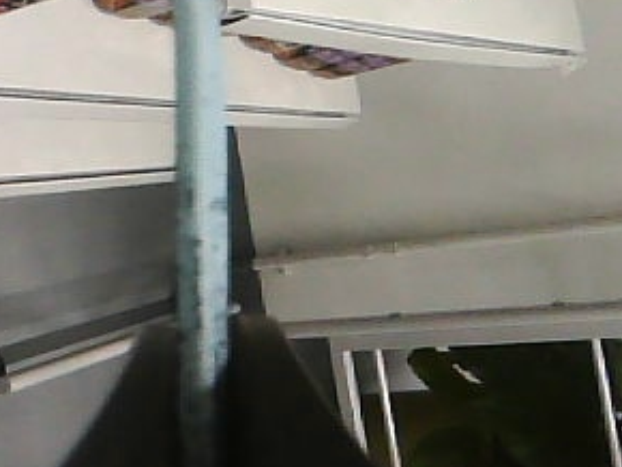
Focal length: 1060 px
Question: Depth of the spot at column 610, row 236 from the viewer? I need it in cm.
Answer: 151.2 cm

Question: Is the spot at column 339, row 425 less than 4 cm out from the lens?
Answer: no

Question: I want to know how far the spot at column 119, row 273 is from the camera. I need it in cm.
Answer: 164.5 cm

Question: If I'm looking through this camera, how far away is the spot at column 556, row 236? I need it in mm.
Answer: 1546 mm

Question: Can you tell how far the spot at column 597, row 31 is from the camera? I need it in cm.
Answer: 147.2 cm

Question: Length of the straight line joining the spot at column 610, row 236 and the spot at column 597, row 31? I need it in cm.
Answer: 28.3 cm

